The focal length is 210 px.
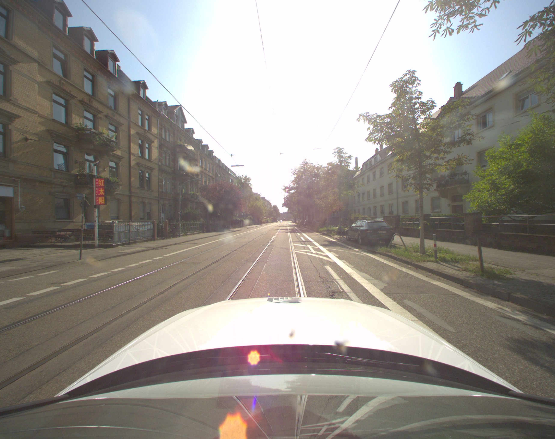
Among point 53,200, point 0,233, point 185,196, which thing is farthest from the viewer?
point 185,196

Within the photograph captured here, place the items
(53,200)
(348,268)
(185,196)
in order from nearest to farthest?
1. (348,268)
2. (53,200)
3. (185,196)

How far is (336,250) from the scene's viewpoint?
10543 mm

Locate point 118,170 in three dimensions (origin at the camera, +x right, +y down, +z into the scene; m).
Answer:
(-16.44, -4.73, 20.95)

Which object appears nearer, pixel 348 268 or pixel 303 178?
pixel 348 268

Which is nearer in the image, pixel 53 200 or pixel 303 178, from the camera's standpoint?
pixel 53 200

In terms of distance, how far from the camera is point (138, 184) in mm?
23334

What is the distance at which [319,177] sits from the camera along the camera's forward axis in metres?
40.7

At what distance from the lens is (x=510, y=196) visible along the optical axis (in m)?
10.3

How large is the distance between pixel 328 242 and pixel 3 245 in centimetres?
1962

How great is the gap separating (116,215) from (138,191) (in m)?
3.69

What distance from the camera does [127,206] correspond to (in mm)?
21955

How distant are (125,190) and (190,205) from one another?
10.3m

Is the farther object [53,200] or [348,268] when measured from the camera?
[53,200]

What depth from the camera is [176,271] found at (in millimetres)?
6440

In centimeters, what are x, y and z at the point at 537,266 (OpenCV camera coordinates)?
(714, 133, 579)

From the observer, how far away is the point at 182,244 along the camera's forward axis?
49.8 ft

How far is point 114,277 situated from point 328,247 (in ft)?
31.2

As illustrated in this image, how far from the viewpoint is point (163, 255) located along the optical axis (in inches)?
384

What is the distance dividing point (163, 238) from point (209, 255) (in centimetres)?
1086

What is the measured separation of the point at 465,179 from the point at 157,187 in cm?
3306

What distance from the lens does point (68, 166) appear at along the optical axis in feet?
53.6

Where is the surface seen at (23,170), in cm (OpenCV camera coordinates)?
(-1637, -295, 1317)
